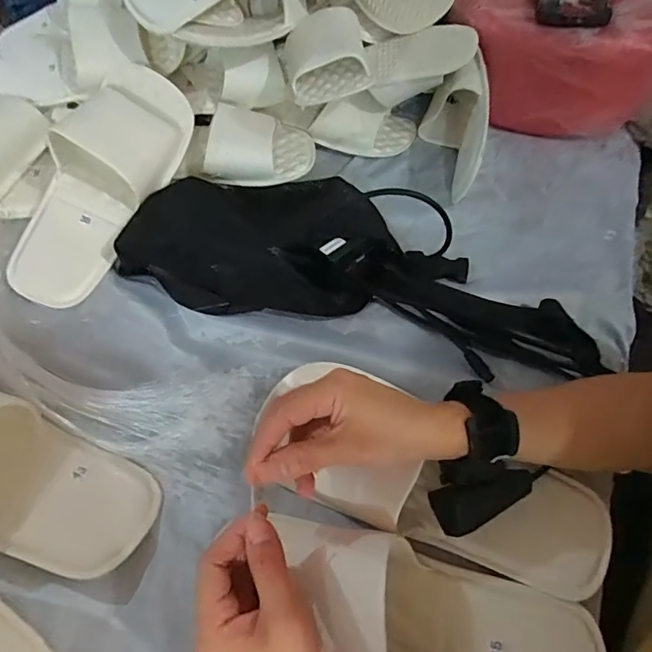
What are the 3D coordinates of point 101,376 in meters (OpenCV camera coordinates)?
(-0.198, 0.044, 0.449)

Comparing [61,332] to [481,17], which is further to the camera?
[481,17]

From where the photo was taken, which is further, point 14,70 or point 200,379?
point 14,70

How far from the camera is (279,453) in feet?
0.997

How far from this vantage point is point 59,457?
1.330 feet

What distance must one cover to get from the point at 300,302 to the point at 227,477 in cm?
16.4

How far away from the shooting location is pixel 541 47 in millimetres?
523

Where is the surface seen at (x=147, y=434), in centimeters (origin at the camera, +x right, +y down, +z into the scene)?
(-14.5, 8.8, 41.3)

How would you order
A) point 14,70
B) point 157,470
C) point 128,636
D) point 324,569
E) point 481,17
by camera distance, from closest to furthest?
1. point 324,569
2. point 128,636
3. point 157,470
4. point 481,17
5. point 14,70

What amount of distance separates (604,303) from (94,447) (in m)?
0.475

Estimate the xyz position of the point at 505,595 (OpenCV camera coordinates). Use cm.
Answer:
(12.3, 18.5, 34.2)

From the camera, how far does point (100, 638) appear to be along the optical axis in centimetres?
35.6

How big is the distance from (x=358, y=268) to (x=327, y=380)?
0.586 feet

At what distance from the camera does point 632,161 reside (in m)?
0.603

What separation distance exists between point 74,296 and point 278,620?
37.6 cm

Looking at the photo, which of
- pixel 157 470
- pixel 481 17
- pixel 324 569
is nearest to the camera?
pixel 324 569

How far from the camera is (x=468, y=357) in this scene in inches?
17.44

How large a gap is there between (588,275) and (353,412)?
0.327 meters

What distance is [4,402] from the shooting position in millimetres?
405

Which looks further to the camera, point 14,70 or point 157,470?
point 14,70

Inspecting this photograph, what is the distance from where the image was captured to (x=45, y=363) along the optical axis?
456mm

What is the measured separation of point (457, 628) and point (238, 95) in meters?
0.586

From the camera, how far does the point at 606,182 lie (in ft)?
1.883
